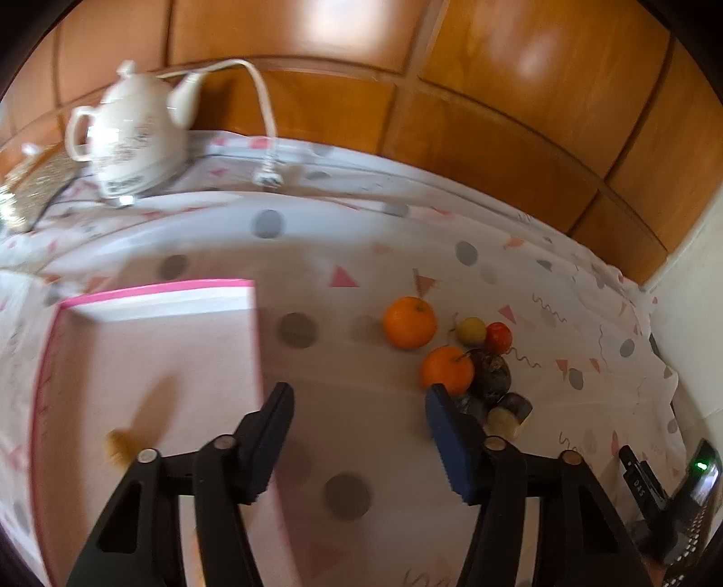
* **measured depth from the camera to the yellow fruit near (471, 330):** 8.9in
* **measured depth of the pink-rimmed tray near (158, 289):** 6.3in
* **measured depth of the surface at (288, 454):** 5.9in
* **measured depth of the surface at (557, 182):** 13.3in
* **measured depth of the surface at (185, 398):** 5.9in
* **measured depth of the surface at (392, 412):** 7.2in
